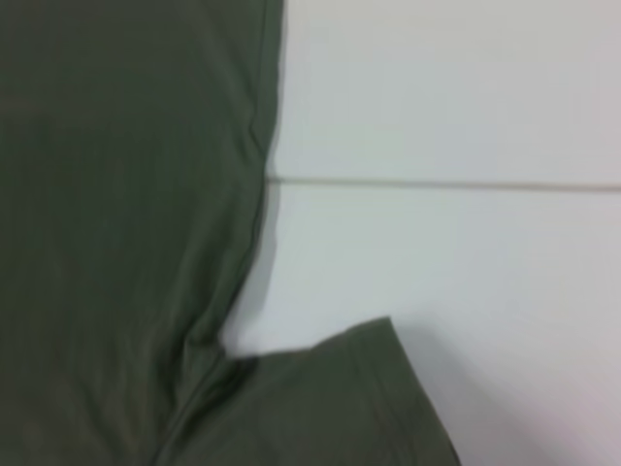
The range from the camera to the spot at (x=453, y=189) is 0.325 meters.
From where the picture was taken, the spot at (x=280, y=236) is about 0.316 meters away.
The spot at (x=171, y=208) lies at roughly 0.329 meters from the camera.
The spot at (x=425, y=286) lies at roughly 0.295 meters from the camera.
From where the picture was taken, the spot at (x=547, y=403) is about 0.262 meters away.
The 3D distance between the spot at (x=171, y=208) and the spot at (x=22, y=322) comes to 0.094 meters.
The estimated distance from the spot at (x=425, y=286) to the spot at (x=280, y=236) is 0.081 meters.
From the look of it, the spot at (x=314, y=182) is 0.335 meters from the camera.
